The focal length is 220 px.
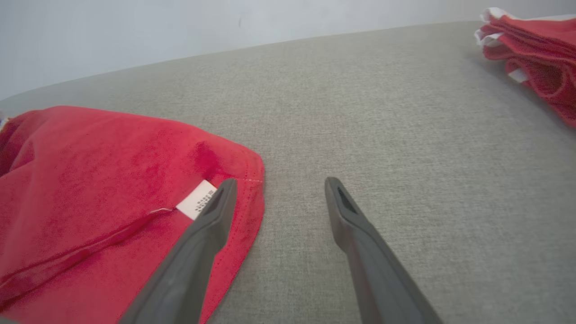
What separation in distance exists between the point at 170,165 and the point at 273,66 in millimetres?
186

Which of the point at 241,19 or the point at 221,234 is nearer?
the point at 221,234

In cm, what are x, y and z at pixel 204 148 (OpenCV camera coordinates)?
(-6.0, -2.1, 15.4)

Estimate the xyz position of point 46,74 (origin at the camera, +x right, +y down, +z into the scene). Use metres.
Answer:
(-0.650, -0.275, 0.547)

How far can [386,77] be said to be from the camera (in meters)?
0.221

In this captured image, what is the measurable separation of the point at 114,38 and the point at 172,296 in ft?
2.217

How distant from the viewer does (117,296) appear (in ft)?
0.392

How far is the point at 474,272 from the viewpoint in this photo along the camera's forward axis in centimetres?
11.2

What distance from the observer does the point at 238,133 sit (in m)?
0.191

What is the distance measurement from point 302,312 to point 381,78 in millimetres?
219

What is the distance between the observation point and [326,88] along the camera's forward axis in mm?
219

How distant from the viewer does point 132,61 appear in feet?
1.728

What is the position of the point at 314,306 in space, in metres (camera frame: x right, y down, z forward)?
(0.014, 0.067, 0.113)

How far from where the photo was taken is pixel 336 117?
190 millimetres

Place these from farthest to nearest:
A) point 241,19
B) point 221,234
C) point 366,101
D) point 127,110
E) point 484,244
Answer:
1. point 241,19
2. point 127,110
3. point 366,101
4. point 484,244
5. point 221,234

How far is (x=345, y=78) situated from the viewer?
0.228 meters

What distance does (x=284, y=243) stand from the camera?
0.133 metres

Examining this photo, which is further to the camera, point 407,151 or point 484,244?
point 407,151

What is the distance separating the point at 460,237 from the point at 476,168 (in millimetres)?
55

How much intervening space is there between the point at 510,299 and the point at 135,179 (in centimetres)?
22.9

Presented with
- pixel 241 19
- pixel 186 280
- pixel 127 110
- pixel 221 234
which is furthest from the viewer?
pixel 241 19

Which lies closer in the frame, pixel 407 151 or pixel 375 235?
pixel 375 235
